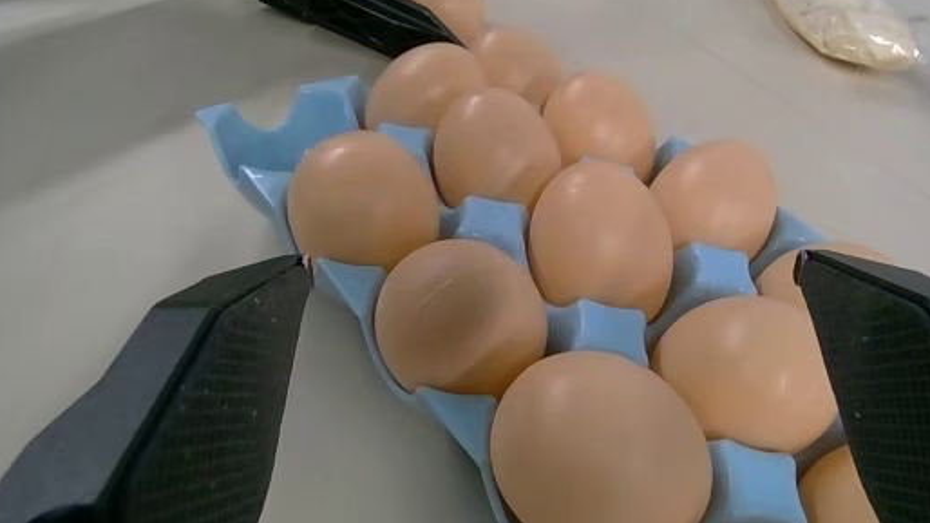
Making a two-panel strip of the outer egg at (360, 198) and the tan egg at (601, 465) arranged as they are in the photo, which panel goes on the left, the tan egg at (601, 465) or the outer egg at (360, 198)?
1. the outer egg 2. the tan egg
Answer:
1.
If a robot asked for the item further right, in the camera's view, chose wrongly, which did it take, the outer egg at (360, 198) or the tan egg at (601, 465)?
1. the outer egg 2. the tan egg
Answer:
1.
